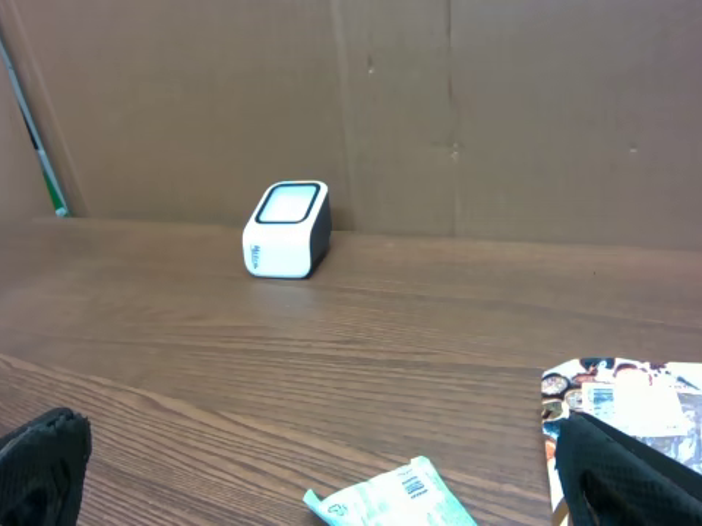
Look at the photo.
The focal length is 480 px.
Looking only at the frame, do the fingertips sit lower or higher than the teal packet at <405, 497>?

The fingertips are higher in the frame.

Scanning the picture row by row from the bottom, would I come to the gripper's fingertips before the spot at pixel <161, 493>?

No.

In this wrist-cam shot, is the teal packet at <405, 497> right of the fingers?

Yes.

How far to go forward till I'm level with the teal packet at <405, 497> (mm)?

I'd say 115 mm.

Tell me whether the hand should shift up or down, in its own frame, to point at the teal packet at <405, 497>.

It's down.

